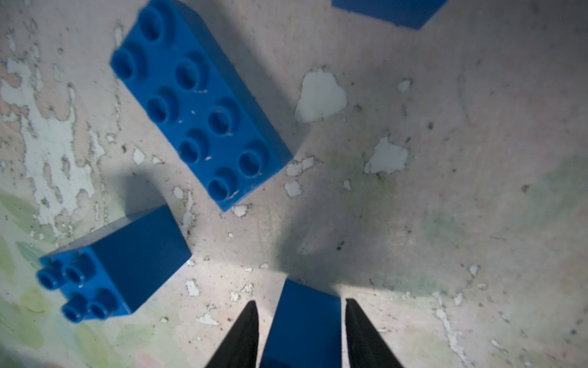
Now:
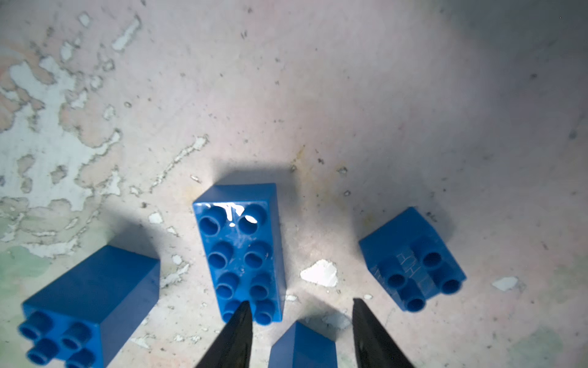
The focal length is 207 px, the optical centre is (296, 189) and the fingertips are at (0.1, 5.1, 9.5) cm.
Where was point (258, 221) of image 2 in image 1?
[158, 17]
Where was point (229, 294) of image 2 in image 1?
[198, 154]
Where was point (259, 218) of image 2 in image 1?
[157, 12]
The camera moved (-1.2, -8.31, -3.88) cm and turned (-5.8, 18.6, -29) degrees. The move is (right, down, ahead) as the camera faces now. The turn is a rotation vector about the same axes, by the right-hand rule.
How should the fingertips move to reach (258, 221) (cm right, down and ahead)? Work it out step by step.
Match in image 1: (158, 17)
Lens distortion: small
Corrected for the turn = (158, 17) rotated by (5.8, -18.6, 29) degrees = (173, -162)
Parallax in y = -162 − 221 = -383 px
Pixels from centre = -162 − 189 = -351 px
Depth = (focal length × move down − pixels from centre × move ahead) ÷ parallax = (207 × (-8.31) − (-351) × (-3.88)) ÷ (-383) = (-1720.17 − 1361.88) ÷ (-383) = -3082.05 ÷ (-383) = 8.0 cm
Right of the camera = (x − centre x) × depth ÷ focal length = (258 − 296) × 8.0 ÷ 207 = -1.5 cm
Down from the camera = (y − centre y) × depth ÷ focal length = (221 − 189) × 8.0 ÷ 207 = 1.2 cm
Offset = (right, down, depth) − fingertips = (-1.5, 1.2, 8.0) − (0.1, 5.1, 9.5) = (-1.6, -3.9, -1.5) cm
Between the fingers? no
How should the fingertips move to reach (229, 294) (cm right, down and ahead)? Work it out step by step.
Match in image 1: (198, 154)
Lens distortion: small
Corrected for the turn = (198, 154) rotated by (5.8, -18.6, 29) degrees = (141, 47)
Parallax in y = 47 − 294 = -247 px
Pixels from centre = 47 − 189 = -142 px
Depth = (focal length × move down − pixels from centre × move ahead) ÷ parallax = (207 × (-8.31) − (-142) × (-3.88)) ÷ (-247) = (-1720.17 − 550.96) ÷ (-247) = -2271.13 ÷ (-247) = 9.2 cm
Right of the camera ≈ -3.0 cm
Down from the camera ≈ 4.4 cm
Offset = (right, down, depth) − fingertips = (-3.0, 4.4, 9.2) − (0.1, 5.1, 9.5) = (-3.1, -0.7, -0.3) cm
Between the fingers? maybe
